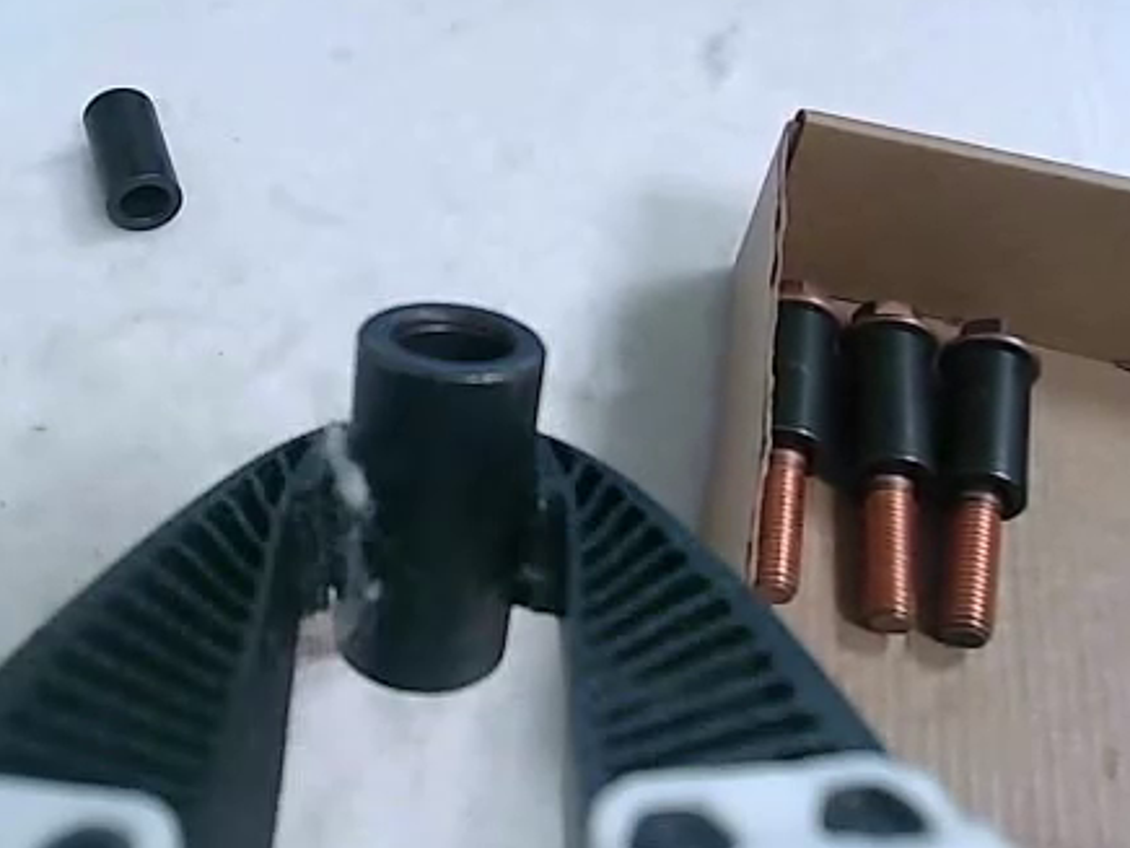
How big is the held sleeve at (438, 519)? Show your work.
Actual size ~ 4.4 cm
Edges: (422, 303), (452, 691)
Apparent size = sqrt((452 - 422)**2 + (691 - 303)**2) = 389 px
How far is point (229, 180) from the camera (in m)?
0.29
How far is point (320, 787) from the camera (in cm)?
20.1
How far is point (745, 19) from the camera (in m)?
0.36
